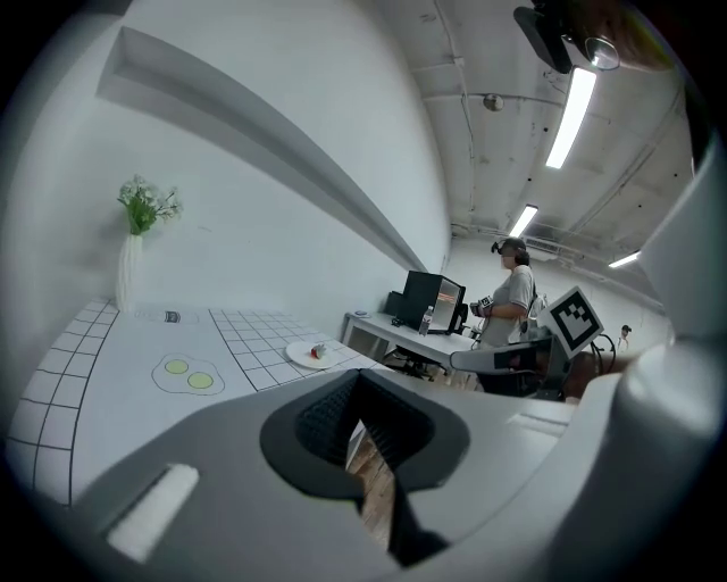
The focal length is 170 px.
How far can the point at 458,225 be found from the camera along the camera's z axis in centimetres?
401.8

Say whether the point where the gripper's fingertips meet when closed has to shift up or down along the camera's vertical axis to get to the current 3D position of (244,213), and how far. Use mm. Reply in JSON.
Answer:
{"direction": "up", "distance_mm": 344}

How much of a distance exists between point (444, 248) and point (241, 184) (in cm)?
403.4

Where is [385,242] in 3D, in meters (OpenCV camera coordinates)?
(0.220, -0.428, 1.534)

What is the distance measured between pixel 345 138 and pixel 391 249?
1135 millimetres

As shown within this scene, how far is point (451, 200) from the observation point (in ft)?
10.263

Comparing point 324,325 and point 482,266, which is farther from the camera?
point 482,266

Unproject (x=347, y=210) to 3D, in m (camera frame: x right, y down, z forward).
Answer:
(-0.091, -0.489, 1.012)

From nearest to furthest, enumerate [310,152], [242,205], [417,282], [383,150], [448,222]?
[242,205] < [310,152] < [383,150] < [417,282] < [448,222]

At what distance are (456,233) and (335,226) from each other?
15.453ft

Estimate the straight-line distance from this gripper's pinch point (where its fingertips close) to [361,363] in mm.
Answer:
455

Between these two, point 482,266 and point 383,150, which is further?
point 482,266

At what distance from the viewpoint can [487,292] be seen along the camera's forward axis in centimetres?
392.8

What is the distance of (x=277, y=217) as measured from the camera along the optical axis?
0.669m

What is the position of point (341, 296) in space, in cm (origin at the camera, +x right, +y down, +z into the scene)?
(-14.2, 4.9, 119.0)

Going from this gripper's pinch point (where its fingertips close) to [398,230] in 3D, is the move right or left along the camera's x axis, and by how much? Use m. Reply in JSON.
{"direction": "right", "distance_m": 0.289}

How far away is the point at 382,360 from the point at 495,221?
412.2cm

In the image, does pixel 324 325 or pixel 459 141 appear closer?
pixel 324 325

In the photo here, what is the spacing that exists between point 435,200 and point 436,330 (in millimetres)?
1878

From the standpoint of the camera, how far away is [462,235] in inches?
175.22

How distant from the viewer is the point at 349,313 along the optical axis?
1.320 metres

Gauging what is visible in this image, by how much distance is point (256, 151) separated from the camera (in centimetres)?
49.2

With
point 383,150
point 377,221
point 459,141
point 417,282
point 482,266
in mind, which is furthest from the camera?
point 482,266

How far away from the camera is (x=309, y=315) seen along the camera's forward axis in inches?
38.71

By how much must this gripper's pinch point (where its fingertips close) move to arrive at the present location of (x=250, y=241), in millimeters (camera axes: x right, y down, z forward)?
(-451, -244, 492)

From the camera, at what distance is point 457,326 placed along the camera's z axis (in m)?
1.519

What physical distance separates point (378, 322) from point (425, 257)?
4.722 feet
